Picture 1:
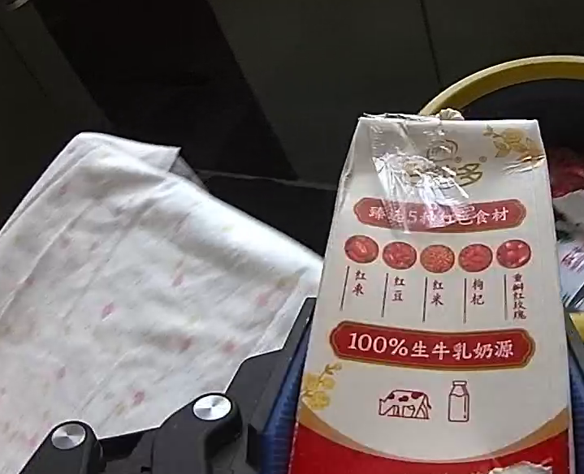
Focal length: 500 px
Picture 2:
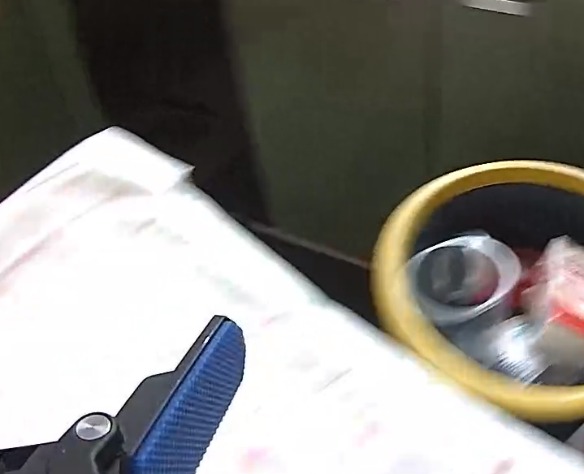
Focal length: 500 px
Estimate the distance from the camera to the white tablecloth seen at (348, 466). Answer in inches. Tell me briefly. The white tablecloth seen at (348, 466) sits about 8.2 in away.
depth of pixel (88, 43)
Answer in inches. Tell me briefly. That's 45.2 in.
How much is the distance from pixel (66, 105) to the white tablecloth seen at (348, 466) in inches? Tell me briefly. Straight line: 61.0 in.
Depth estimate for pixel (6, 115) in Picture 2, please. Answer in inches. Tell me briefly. Around 52.9 in.
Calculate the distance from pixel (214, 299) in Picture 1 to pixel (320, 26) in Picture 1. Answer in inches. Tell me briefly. About 24.3 in, straight-line.
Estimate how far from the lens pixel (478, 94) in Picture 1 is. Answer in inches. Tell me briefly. It's roughly 13.9 in from the lens.
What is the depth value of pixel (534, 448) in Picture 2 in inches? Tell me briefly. Depth: 7.7 in.
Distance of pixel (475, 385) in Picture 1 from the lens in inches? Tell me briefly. Maybe 3.4 in.
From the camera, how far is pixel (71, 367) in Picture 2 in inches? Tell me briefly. That's 10.7 in.
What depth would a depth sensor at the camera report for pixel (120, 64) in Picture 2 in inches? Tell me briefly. About 44.2 in from the camera.
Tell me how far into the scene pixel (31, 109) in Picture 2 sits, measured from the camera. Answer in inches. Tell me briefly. Maybe 55.7 in.
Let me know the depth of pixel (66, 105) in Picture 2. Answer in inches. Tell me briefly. It's about 57.4 in away.
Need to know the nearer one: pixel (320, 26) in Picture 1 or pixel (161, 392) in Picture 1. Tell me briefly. The closer one is pixel (161, 392) in Picture 1.
